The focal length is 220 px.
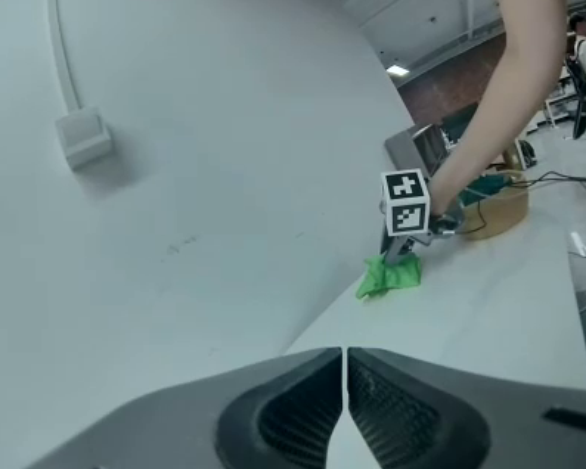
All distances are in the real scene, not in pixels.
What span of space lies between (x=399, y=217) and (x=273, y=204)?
12.85 inches

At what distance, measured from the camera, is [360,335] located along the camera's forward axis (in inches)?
15.09

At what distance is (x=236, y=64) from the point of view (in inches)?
23.03

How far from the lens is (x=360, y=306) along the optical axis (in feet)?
1.523

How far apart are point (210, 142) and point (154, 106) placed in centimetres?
14.8

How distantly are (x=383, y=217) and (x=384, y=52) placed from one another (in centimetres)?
422.8

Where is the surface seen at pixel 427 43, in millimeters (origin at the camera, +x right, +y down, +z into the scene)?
(2460, -3893, 3082)

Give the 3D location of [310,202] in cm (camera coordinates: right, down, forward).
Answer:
(4.9, -9.2, 63.6)

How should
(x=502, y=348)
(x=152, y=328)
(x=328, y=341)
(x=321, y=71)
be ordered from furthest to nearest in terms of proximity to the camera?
1. (x=321, y=71)
2. (x=328, y=341)
3. (x=152, y=328)
4. (x=502, y=348)

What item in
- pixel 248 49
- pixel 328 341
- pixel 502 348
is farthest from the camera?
pixel 248 49

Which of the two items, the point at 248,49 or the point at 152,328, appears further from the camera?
the point at 248,49

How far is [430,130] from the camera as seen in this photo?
4.205 feet

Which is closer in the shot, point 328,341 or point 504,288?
point 504,288

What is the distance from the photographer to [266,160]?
577 mm

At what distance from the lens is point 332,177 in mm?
726

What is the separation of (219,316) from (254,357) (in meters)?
0.115

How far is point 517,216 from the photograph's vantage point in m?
0.332

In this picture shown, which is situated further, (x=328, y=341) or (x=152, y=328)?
(x=328, y=341)

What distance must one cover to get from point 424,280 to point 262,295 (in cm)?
34.8

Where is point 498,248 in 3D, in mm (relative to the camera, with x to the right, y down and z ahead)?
(401, 28, 325)

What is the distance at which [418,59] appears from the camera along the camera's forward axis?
11.887ft

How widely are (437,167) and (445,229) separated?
1.050 metres

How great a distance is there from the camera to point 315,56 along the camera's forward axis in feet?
2.823
